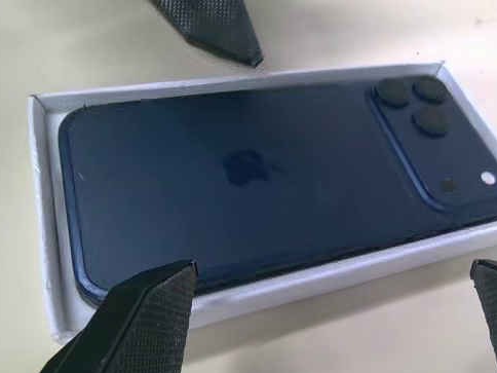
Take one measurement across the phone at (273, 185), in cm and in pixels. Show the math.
Physical size ≈ 15.9 cm
Edge pixels: (67, 208), (496, 161)
Apparent size = √((496 − 67)² + (208 − 161)²) = 432 px
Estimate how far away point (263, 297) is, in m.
0.123
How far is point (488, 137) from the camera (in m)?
0.179
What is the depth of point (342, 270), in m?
0.129
